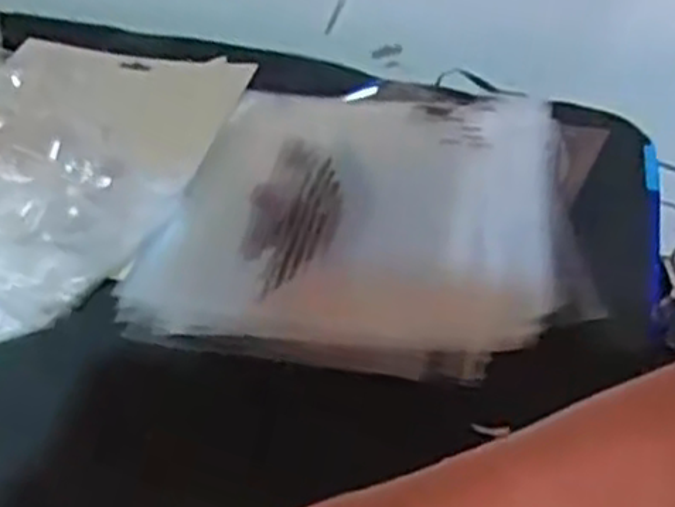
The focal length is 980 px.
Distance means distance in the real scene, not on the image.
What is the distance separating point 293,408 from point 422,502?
0.18 meters

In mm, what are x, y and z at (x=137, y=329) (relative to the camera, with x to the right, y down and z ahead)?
(-111, 42, 540)

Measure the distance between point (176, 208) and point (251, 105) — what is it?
111 mm

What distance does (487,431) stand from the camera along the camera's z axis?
1.596ft

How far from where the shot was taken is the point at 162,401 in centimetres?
50.4

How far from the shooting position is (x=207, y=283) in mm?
568

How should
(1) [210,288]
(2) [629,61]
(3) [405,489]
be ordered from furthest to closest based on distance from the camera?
(2) [629,61]
(1) [210,288]
(3) [405,489]

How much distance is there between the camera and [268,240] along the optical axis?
0.59 metres

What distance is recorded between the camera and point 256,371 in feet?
1.67

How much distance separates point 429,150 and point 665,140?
0.35 m

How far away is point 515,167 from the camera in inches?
23.93

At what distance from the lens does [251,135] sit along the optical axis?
665 millimetres

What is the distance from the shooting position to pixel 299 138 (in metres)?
0.66

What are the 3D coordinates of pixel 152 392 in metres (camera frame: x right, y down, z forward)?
(-0.096, 0.072, 0.504)

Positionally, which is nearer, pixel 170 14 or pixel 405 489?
pixel 405 489

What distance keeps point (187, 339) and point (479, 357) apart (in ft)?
0.52

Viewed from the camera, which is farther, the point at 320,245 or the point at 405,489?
the point at 320,245

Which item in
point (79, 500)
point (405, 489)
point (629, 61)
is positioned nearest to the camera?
point (405, 489)

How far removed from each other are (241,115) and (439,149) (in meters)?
0.14

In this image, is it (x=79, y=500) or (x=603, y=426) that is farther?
(x=79, y=500)

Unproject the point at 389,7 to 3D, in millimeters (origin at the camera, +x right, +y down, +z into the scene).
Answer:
(45, -210, 837)

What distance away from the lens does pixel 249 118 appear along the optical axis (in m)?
0.68

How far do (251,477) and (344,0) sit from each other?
477 millimetres
